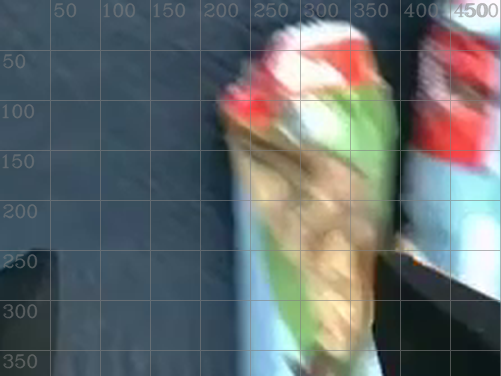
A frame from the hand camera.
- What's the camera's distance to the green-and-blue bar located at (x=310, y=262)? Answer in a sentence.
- The distance from the camera to the green-and-blue bar located at (x=310, y=262) is 0.151 m.
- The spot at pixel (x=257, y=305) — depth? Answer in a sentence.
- In camera coordinates, the spot at pixel (x=257, y=305) has a depth of 0.160 m.
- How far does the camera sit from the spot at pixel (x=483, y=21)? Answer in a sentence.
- The estimated depth of the spot at pixel (x=483, y=21) from the camera is 0.142 m.
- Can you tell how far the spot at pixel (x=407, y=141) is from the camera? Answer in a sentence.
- Seen from the camera, the spot at pixel (x=407, y=141) lies at a depth of 0.166 m.
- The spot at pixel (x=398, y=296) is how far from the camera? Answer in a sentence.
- In camera coordinates, the spot at pixel (x=398, y=296) has a depth of 0.099 m.
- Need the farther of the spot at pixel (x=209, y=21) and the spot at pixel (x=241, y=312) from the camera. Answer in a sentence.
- In terms of distance to the camera, between the spot at pixel (x=209, y=21) and the spot at pixel (x=241, y=312) the larger belongs to the spot at pixel (x=241, y=312).
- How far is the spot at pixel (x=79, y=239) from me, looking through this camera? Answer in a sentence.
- The camera is separated from the spot at pixel (x=79, y=239) by 0.159 m.
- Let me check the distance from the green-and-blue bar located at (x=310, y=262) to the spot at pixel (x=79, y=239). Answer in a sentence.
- The segment joining the green-and-blue bar located at (x=310, y=262) and the spot at pixel (x=79, y=239) has a length of 0.050 m.
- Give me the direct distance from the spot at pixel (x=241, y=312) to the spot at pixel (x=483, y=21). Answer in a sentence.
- As the crow flies, the spot at pixel (x=241, y=312) to the spot at pixel (x=483, y=21) is 0.082 m.
